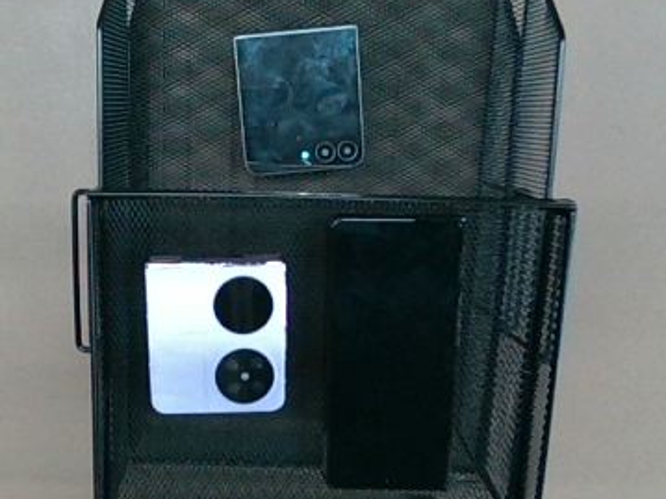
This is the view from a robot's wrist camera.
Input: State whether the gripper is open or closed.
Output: No gripper is visible in the photo, so I can't tell whether it is open or closed.
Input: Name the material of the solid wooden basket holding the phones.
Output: The basket isn't solid wood; it is made of black mesh that looks like metal wire.
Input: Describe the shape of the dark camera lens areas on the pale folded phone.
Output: They are round.
Input: Of the surface at (665, 477) and the small phone at (297, 101), which is a longer way from the camera?
Output: the surface at (665, 477)
Input: Which is closest to the camera between the surface at (409, 56) and the lilac phone at (217, 336)?
Output: the lilac phone at (217, 336)
